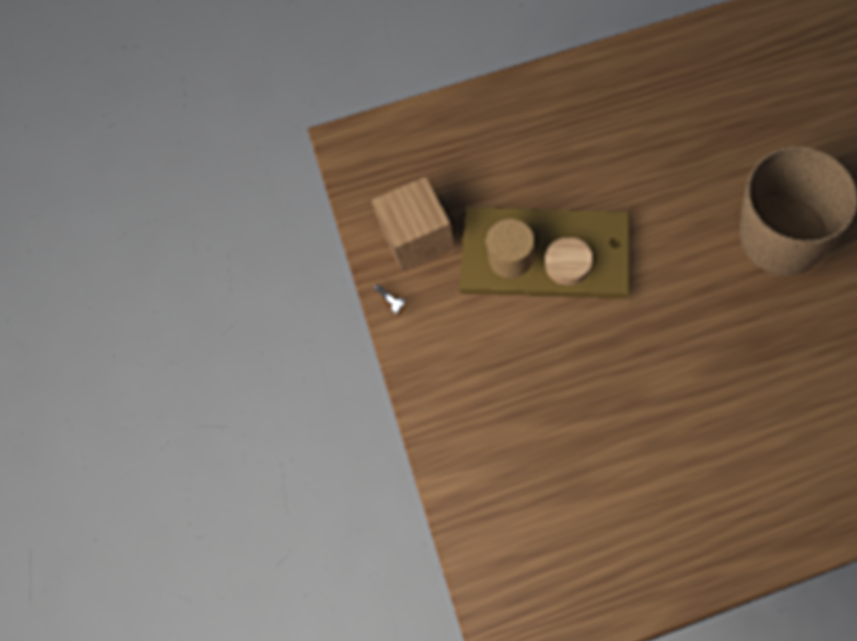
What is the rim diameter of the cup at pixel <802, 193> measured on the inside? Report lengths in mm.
84 mm.

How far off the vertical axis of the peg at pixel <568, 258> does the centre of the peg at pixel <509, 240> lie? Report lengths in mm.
49 mm.

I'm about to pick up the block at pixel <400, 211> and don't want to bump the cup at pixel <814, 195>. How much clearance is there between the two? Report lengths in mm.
241 mm.

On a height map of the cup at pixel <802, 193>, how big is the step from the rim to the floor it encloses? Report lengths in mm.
71 mm.

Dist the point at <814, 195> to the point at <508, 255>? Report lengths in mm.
269 mm.

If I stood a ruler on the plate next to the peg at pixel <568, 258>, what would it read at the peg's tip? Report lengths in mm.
12 mm.

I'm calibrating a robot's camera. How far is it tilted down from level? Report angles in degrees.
67 degrees.

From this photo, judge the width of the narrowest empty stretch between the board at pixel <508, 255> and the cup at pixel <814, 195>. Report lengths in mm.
94 mm.

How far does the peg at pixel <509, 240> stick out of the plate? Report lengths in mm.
33 mm.

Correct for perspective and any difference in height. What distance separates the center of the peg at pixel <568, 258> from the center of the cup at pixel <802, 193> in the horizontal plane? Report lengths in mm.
188 mm.

